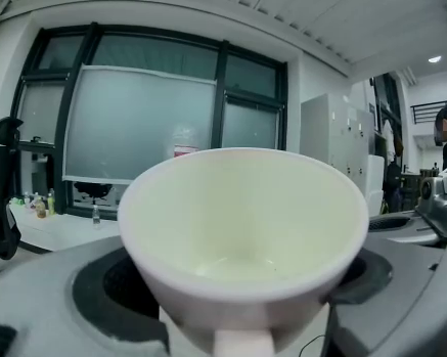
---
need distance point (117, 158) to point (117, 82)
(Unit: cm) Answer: About 80 cm.
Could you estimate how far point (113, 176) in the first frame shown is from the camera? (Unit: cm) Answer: The depth is 144 cm.
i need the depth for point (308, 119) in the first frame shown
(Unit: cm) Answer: Close to 145 cm.
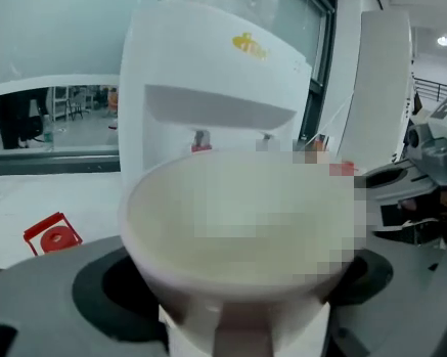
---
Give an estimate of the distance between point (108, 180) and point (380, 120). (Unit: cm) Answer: Roughly 167 cm in a straight line.
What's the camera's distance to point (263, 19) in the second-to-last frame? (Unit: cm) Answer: 120 cm from the camera.
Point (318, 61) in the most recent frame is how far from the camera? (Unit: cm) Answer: Estimated at 96 cm.
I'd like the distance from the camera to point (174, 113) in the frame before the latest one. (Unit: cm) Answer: Somewhere near 151 cm.
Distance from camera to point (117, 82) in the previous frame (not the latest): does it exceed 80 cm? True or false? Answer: True.
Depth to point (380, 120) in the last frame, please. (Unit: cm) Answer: Approximately 74 cm.
